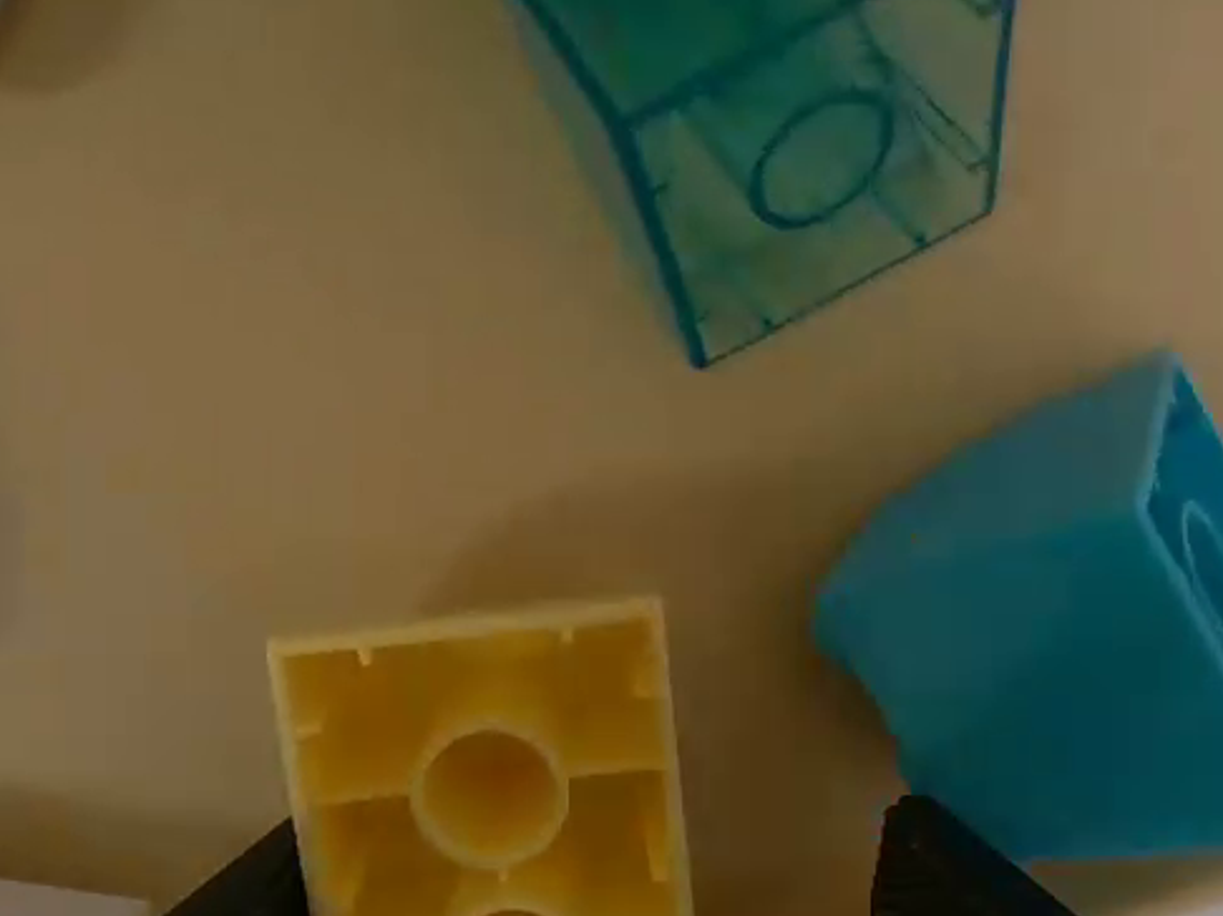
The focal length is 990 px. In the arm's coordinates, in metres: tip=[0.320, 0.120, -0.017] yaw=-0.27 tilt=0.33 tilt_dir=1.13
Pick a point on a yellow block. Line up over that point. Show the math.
Yellow block: pixel (491, 798)
Going straight down, the gripper lands at: (615, 859)
Offset right in the image: about -0.011 m
Offset up in the image: about 0.011 m
Image right, in the arm's axes = (cos(yaw), sin(yaw)) = (cos(-0.27), sin(-0.27)) = (0.964, -0.267)
Image up, in the arm's axes = (-sin(yaw), cos(yaw)) = (0.267, 0.964)
Move = offset right * image right + offset up * image up = -0.011 * (0.964, -0.267) + 0.011 * (0.267, 0.964) = (-0.008, 0.014) m
Goal = tip + move = (0.320, 0.120) + (-0.008, 0.014) = (0.312, 0.134) m
Length of the move = sqrt((-0.008)^2 + 0.014^2) = 0.016 m
Lined up to begin with (within 0.02 m)? 0.016 < 0.02, so yes
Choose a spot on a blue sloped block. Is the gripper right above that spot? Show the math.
Blue sloped block: pixel (1043, 620)
Going straight down, the gripper lands at: (615, 859)
Offset right in the image: about 0.033 m
Offset up in the image: about 0.027 m
Image right, in the arm's axes = (cos(yaw), sin(yaw)) = (cos(-0.27), sin(-0.27)) = (0.964, -0.267)
Image up, in the arm's axes = (-sin(yaw), cos(yaw)) = (0.267, 0.964)
Move = offset right * image right + offset up * image up = 0.033 * (0.964, -0.267) + 0.027 * (0.267, 0.964) = (0.039, 0.017) m
Goal = tip + move = (0.320, 0.120) + (0.039, 0.017) = (0.359, 0.137) m
Length of the move = sqrt(0.039^2 + 0.017^2) = 0.043 m
Lined up (within 0.02 m)? 0.043 >= 0.02, so no
